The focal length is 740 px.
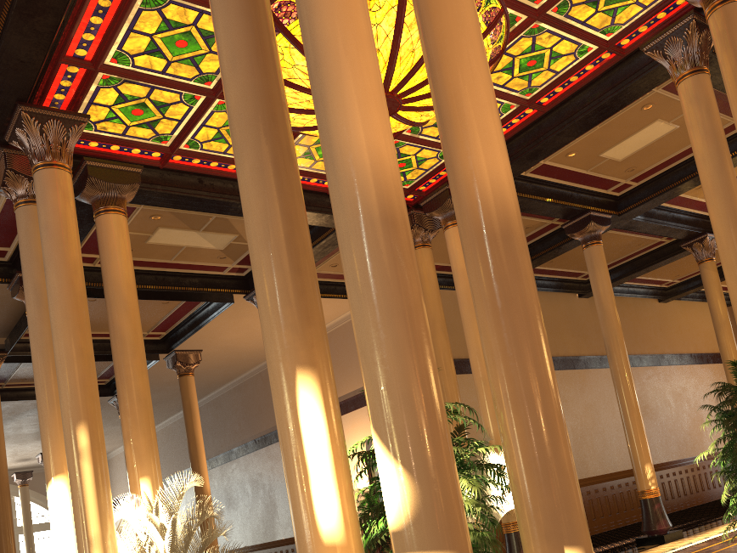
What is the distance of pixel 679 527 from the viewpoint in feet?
45.2

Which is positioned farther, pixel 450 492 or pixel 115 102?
pixel 115 102

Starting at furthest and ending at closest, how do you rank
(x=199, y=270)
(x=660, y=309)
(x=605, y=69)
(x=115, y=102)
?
(x=660, y=309) → (x=199, y=270) → (x=605, y=69) → (x=115, y=102)

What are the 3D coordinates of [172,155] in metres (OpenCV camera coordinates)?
(-2.40, -1.43, 9.67)

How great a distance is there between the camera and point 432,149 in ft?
35.2

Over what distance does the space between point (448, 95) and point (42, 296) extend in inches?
220

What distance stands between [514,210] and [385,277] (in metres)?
1.03

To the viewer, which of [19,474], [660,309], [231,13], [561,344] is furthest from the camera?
[19,474]

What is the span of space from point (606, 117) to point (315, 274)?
23.3ft

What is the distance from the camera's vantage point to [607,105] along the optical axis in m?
9.79

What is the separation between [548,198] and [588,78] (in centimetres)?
314

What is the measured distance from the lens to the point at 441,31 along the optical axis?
434cm

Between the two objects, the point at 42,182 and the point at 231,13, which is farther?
the point at 42,182

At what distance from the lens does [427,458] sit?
3090 millimetres

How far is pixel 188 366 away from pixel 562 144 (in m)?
9.96

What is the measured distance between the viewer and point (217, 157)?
9.89 m

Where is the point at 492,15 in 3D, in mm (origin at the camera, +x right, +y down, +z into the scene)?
(1224, -2575, 7916)

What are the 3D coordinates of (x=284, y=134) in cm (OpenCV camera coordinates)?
(-47, -78, 440)

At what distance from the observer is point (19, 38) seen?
6.97 meters

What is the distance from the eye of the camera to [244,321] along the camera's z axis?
17116mm

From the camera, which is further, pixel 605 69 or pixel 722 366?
pixel 722 366

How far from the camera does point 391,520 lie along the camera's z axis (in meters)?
3.10

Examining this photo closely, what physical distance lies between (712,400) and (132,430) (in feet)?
60.8
